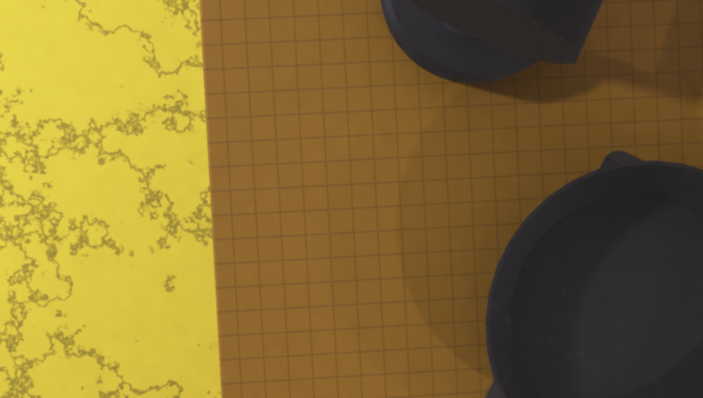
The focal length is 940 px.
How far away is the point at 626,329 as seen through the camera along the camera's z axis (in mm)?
726

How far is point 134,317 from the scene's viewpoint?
4.883 ft

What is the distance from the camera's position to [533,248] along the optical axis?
72.0 cm

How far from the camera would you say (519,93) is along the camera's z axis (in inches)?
28.38

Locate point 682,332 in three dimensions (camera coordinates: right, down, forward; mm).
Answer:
(257, 104, 728)

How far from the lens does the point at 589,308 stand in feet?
2.375

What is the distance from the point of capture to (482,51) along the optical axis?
68.3 centimetres

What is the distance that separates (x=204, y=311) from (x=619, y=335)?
88.8cm

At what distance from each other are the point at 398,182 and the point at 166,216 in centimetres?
83.5

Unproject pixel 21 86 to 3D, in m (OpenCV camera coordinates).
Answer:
(-0.515, -0.176, 1.468)

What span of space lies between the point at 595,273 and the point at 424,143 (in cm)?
16.6

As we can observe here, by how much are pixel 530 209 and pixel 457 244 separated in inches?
2.46

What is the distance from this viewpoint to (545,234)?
72.0 cm

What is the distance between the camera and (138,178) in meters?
1.481

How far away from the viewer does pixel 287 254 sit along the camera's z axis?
717 millimetres

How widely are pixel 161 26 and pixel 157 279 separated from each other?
1.303 feet

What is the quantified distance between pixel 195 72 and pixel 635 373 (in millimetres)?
946

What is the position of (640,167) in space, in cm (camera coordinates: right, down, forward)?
(21.0, -2.3, 68.4)
